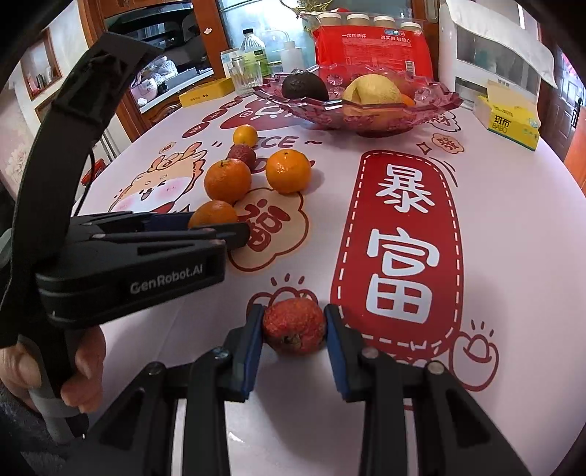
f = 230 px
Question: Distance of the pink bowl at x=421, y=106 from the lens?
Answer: 14.3cm

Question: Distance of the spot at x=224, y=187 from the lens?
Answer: 17.9cm

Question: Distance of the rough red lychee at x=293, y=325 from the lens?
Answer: 9.9cm

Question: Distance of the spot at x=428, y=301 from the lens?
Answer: 12.1cm

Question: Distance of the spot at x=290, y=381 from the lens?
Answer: 11.0cm

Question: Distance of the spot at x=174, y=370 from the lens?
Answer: 6.7cm

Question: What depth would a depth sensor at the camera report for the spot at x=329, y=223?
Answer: 17.0cm

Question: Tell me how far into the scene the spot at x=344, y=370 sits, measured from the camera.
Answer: 7.1cm

